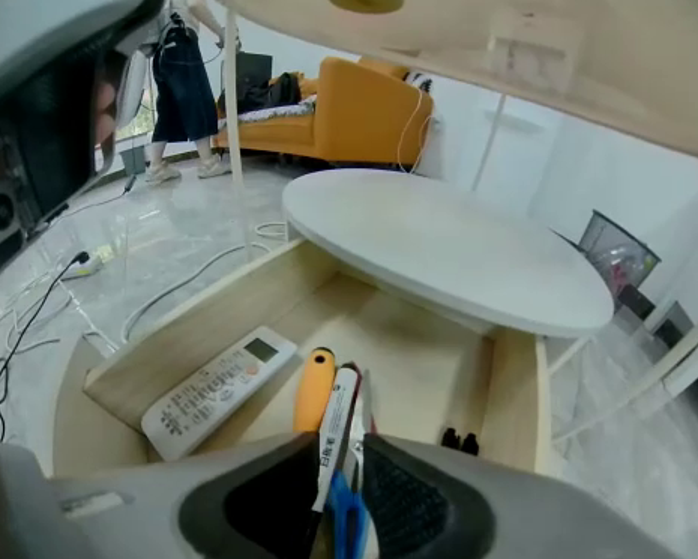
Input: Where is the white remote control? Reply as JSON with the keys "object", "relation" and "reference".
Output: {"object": "white remote control", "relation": "in", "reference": "drawer"}
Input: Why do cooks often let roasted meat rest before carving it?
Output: Resting helps the meat keep more of its juices when it is cut.
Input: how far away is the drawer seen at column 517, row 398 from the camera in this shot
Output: 13.1 cm
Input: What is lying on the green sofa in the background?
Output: The sofa is orange, not green; dark bags or clothes are on it.
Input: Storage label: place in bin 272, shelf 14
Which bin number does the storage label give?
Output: The label gives bin 272.
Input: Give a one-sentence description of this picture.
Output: A gripper reaches over an open pale wooden drawer holding a remote control and a few hand tools, with a round white surface, an orange sofa and a standing person beyond it.
